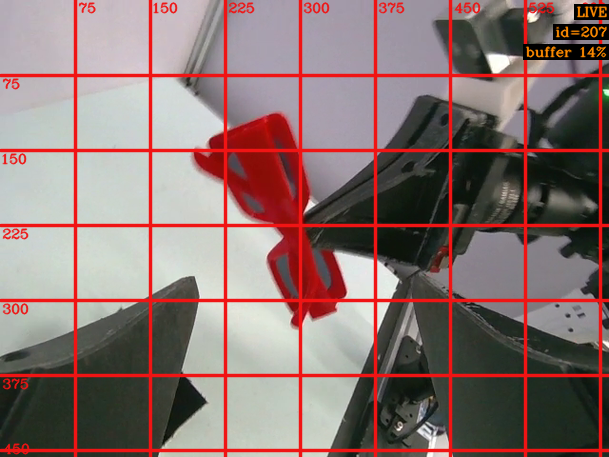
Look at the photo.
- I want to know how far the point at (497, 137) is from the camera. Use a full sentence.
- The camera is separated from the point at (497, 137) by 20.6 centimetres.
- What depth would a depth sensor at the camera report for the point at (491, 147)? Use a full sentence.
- Measured from the camera, the point at (491, 147) is 20.8 centimetres away.
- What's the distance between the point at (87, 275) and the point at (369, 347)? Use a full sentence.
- The point at (87, 275) and the point at (369, 347) are 47.6 centimetres apart.
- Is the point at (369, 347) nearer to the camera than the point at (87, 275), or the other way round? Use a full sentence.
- Comparing the point at (87, 275) and the point at (369, 347), the smaller distance from the camera belongs to the point at (87, 275).
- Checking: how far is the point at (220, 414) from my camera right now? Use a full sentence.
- The distance between the lens and the point at (220, 414) is 47.7 centimetres.
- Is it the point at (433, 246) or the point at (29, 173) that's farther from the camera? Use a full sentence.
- Measured from the camera, the farther of the point at (433, 246) and the point at (29, 173) is the point at (29, 173).
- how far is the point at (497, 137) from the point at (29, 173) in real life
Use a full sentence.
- The actual distance between the point at (29, 173) and the point at (497, 137) is close to 60.3 centimetres.
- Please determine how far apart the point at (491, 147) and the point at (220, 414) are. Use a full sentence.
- The point at (491, 147) and the point at (220, 414) sit about 44.7 centimetres from each other.
